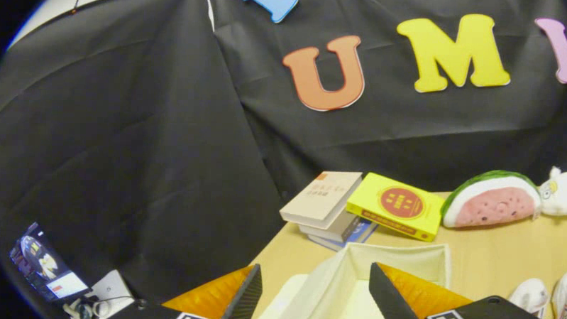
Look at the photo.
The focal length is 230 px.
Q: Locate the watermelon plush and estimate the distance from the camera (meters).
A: (490, 199), 0.387 m
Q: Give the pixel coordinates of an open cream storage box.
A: (349, 305)
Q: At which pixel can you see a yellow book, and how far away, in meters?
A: (398, 206), 0.549 m
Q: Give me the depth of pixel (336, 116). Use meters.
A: It's 0.884 m away.
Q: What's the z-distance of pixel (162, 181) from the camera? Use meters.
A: Roughly 0.774 m.
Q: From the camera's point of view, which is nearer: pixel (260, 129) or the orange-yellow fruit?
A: There isn't an orange-yellow fruit in this view.
